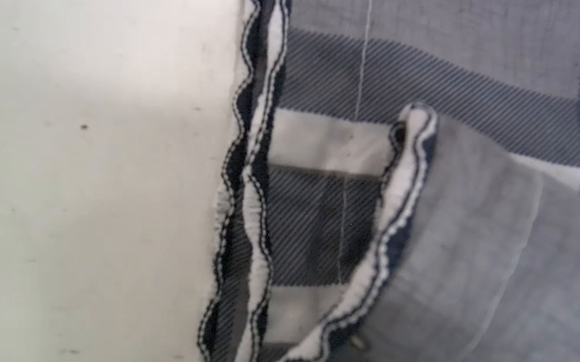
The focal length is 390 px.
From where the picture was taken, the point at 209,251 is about 10 cm away.
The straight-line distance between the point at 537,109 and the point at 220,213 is 9 cm.
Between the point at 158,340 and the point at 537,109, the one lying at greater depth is the point at 537,109.
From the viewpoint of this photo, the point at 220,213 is 10 cm away.
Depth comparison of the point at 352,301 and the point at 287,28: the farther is the point at 287,28.
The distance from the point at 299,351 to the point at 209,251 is 4 cm.
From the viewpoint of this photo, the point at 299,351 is 7 cm away.
